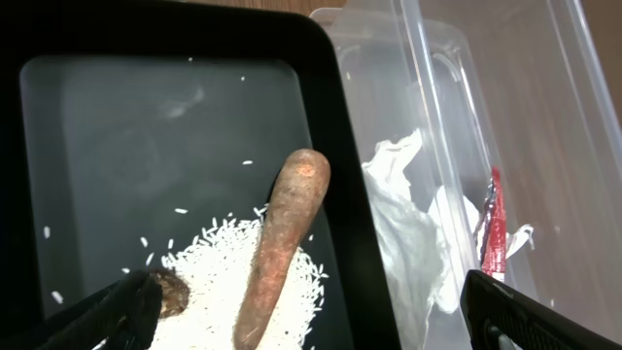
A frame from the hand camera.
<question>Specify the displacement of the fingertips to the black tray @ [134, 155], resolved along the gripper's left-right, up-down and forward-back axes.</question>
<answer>Left: 4.2 inches, up: 0.0 inches, forward: 4.1 inches.</answer>
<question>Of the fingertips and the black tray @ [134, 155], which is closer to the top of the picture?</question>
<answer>The black tray @ [134, 155].</answer>
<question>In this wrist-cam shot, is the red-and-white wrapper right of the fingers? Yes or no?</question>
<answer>Yes.</answer>
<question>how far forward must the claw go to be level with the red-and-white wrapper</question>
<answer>5.2 inches.</answer>
